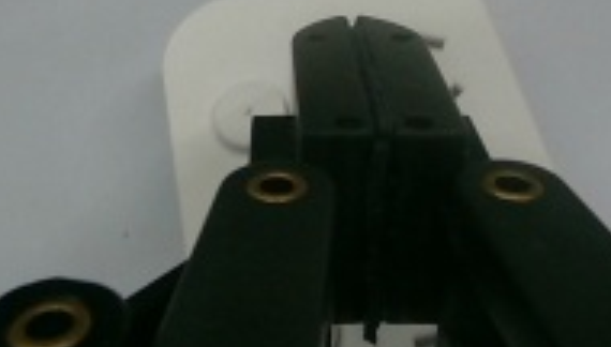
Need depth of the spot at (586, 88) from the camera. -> 0.164 m
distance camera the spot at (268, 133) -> 0.093 m
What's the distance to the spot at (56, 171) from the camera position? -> 0.171 m
